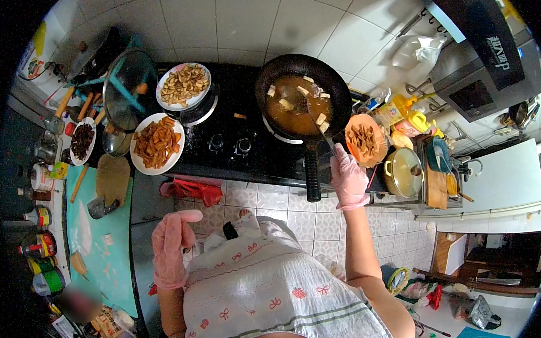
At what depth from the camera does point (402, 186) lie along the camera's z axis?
2.515 feet

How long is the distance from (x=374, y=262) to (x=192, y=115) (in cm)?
71.2

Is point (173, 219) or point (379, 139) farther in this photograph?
point (379, 139)

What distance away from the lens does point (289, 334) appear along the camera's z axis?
153mm

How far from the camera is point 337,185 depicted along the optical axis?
39.2 centimetres

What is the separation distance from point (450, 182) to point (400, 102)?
0.91 meters

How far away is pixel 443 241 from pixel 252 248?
3.20 meters

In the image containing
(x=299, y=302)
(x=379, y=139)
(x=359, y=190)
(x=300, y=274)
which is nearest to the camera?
(x=299, y=302)

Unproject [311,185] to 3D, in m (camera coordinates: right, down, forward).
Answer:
(0.096, 0.038, 0.430)

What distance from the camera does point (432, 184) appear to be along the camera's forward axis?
0.85 m

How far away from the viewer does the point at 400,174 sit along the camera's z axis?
2.530 feet

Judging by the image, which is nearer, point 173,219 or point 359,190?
point 173,219

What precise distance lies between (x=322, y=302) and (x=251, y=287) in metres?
0.11

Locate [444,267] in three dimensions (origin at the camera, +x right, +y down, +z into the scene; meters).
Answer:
(2.643, 1.515, 1.588)

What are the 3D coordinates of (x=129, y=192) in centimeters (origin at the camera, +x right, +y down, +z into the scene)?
(-58.4, 9.1, 59.9)

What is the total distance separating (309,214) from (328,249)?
0.36 m

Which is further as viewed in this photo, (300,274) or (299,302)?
(300,274)

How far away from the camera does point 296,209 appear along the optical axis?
1511 mm

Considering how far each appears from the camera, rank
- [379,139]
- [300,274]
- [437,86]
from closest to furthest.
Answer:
[300,274] → [437,86] → [379,139]

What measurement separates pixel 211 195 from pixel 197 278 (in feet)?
2.85

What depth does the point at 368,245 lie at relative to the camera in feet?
1.18

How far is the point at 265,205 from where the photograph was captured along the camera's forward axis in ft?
4.80

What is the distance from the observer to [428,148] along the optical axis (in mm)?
910
